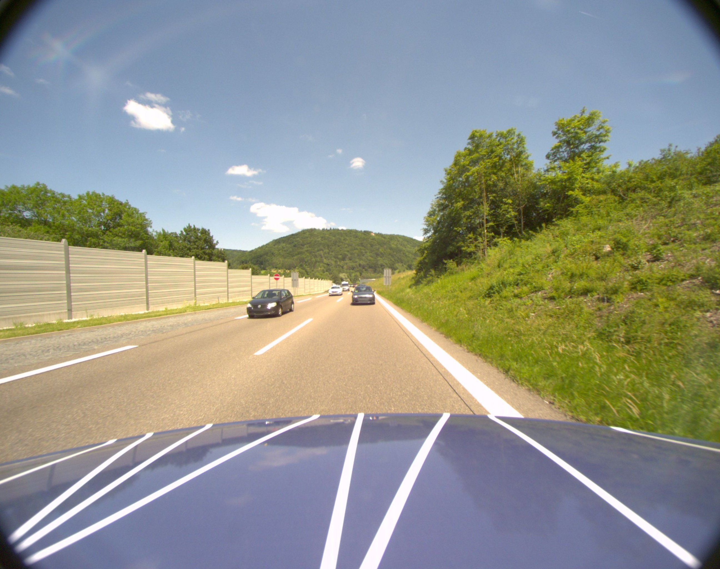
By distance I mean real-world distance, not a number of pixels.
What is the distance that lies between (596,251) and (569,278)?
12.3 ft

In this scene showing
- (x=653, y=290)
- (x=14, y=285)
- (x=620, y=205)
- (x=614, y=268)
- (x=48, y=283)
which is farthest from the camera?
(x=620, y=205)

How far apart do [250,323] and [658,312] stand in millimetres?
13636

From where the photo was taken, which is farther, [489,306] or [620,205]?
[620,205]

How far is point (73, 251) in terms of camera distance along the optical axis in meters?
13.3

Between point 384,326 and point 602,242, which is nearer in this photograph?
point 384,326

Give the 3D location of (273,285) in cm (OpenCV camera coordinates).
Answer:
(-1167, -22, 3345)

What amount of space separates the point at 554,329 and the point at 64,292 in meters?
21.3

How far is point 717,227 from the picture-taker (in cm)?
800

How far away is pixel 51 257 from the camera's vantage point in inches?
490

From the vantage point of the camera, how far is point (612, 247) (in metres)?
11.6

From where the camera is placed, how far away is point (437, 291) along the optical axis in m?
20.9

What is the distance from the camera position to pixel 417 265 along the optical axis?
47.3 m

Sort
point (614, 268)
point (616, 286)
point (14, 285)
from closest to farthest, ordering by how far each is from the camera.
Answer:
point (616, 286)
point (614, 268)
point (14, 285)

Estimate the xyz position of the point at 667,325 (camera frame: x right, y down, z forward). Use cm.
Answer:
(619, 77, 511)

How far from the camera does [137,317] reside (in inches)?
556

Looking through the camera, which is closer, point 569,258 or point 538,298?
point 538,298

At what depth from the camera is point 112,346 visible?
25.9ft

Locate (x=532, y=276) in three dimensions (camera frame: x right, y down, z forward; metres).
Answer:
(8.26, -0.54, 12.22)

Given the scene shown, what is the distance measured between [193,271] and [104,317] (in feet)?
23.2

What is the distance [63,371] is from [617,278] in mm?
15789

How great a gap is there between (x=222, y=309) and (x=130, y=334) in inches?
322

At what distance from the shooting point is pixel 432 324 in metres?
8.74
